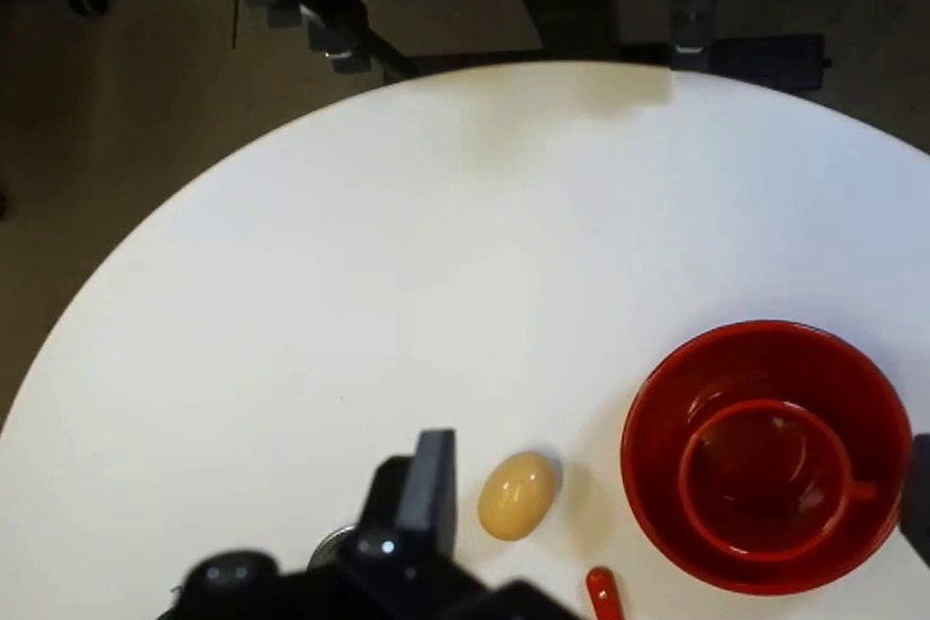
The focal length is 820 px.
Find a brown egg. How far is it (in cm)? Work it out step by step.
Location: (518, 490)
Opposite edges: (491, 534), (543, 455)
Size in the image = sqrt((543 - 491)**2 + (534 - 455)**2) = 95 px
Physical size ~ 6.2 cm
Depth = focal length * physical size / size in the image = 820 * 6.2 / 95 = 53.5 cm
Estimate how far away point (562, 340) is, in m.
0.54
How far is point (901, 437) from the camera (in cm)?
44.9
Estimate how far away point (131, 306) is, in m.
0.59
